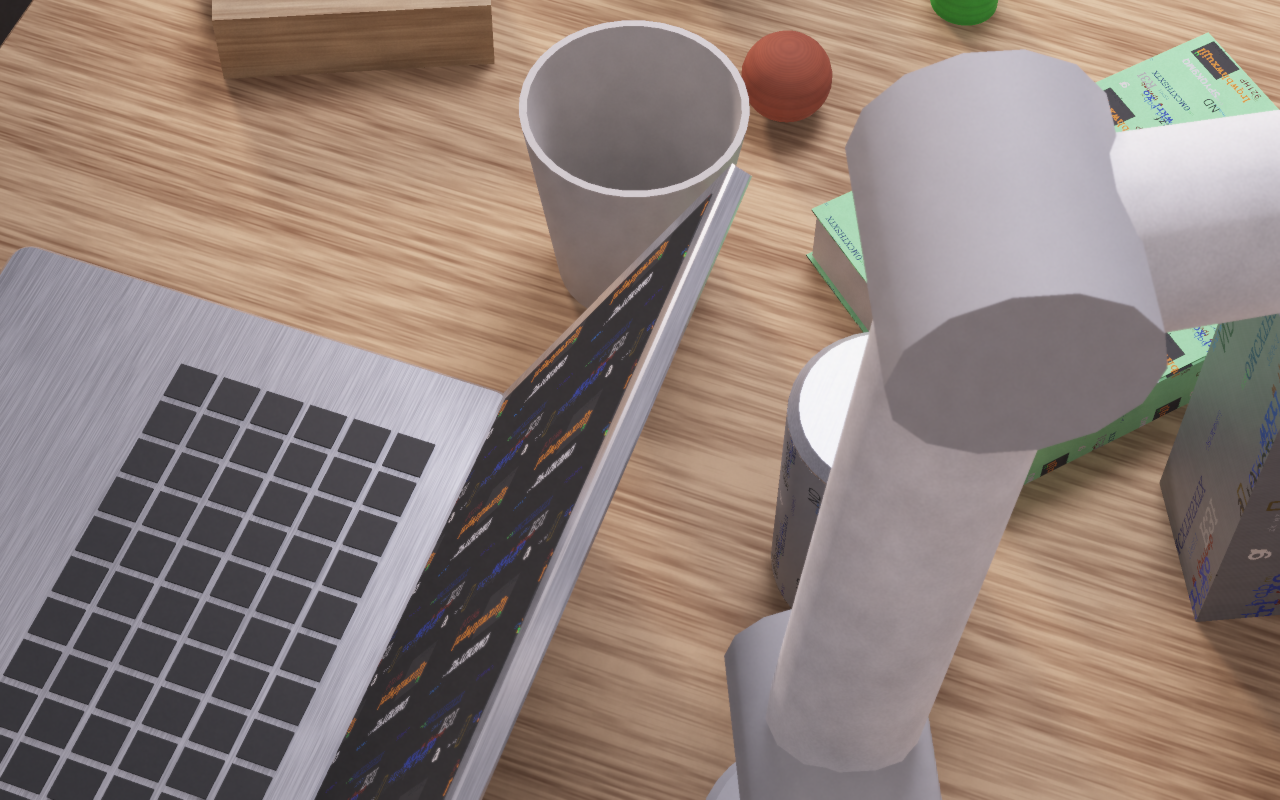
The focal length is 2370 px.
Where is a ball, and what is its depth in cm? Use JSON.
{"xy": [787, 76], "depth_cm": 101.5}
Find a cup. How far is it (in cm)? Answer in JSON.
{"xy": [626, 138], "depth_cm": 98.8}
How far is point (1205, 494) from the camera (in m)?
0.884
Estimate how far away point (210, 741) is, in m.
0.865
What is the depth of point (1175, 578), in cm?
92.2
